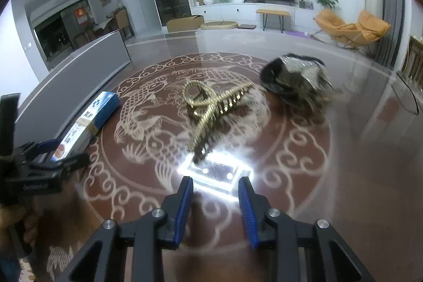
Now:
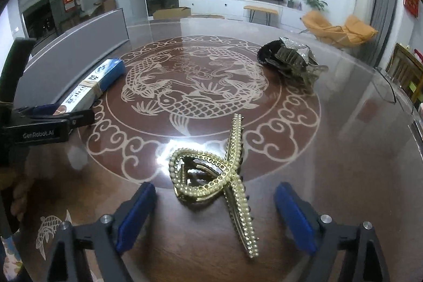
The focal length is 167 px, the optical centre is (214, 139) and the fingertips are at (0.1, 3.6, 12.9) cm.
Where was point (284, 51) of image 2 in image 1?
[287, 73]
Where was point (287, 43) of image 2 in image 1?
[290, 64]
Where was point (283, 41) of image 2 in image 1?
[285, 62]
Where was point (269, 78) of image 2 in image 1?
[271, 107]
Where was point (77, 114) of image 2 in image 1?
[71, 159]
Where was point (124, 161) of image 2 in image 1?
[113, 212]
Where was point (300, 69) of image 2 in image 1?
[308, 94]
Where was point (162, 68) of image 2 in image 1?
[155, 100]
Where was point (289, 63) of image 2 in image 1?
[295, 86]
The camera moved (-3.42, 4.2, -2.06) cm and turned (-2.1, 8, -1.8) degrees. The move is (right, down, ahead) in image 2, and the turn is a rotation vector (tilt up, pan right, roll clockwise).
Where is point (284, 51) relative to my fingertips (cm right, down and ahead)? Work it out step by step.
Match in image 1: (287, 73)
Lens distortion: too large to triangulate
Depth ≈ 17.1 cm
Right of the camera ≈ 8.6 cm
Down from the camera ≈ -10.8 cm
From the fingertips = (right, down, depth) − fingertips = (8.6, -10.8, 17.1) − (0.1, 3.6, 12.9) = (8.5, -14.4, 4.2) cm
Would the fingertips close on that exact spot? no
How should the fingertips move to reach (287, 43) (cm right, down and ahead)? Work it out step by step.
Match in image 1: (290, 64)
Lens distortion: too large to triangulate
Depth ≈ 17.1 cm
Right of the camera ≈ 9.3 cm
Down from the camera ≈ -12.1 cm
From the fingertips = (right, down, depth) − fingertips = (9.3, -12.1, 17.1) − (0.1, 3.6, 12.9) = (9.2, -15.7, 4.2) cm
Would the fingertips close on that exact spot? no
